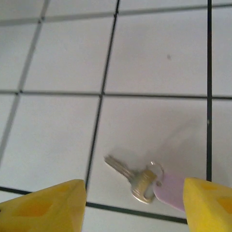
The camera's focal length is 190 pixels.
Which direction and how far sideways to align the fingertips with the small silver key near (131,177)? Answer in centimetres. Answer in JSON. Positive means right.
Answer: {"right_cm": -0.1}
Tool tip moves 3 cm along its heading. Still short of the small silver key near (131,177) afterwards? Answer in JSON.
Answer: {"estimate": true}
